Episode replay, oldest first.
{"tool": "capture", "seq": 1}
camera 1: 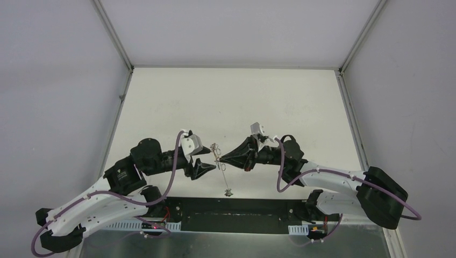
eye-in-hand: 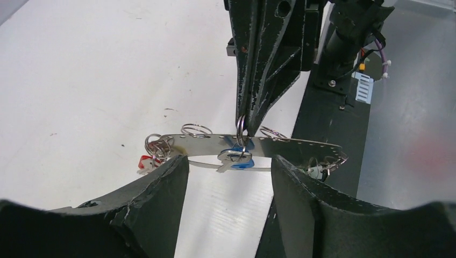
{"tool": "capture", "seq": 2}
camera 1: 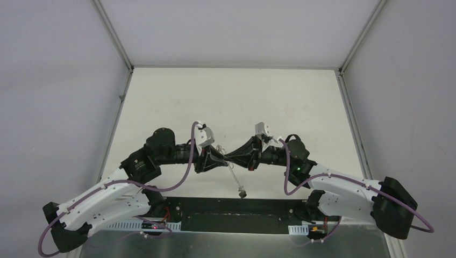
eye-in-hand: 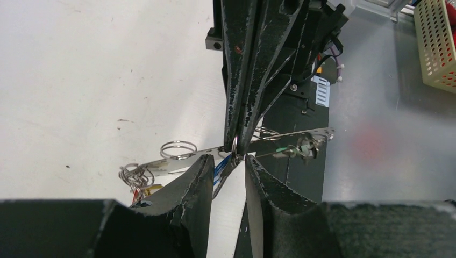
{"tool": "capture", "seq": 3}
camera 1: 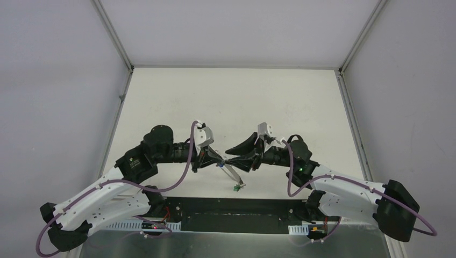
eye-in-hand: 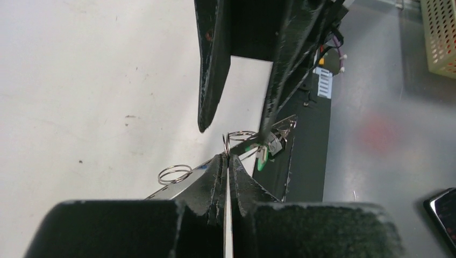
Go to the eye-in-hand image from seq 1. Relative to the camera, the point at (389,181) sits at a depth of 15.5 in.
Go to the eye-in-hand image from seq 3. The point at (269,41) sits 6.8 in from the camera.
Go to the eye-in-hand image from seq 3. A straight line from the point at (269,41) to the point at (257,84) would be 11.6 in long.
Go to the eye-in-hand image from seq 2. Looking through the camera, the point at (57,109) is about 14.9 in away.
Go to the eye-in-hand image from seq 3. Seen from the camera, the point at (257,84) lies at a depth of 18.3 in.
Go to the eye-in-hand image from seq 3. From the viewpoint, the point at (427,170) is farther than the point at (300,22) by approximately 12.9 in.
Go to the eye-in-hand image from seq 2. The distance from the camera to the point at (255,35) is 4.9 in.
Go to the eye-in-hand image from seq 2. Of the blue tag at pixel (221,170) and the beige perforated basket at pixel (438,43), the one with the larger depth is the beige perforated basket.
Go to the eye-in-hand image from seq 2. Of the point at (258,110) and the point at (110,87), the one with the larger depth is the point at (110,87).
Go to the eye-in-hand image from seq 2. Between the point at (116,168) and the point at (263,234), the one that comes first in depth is the point at (263,234).
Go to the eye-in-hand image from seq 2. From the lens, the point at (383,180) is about 17.0 in away.
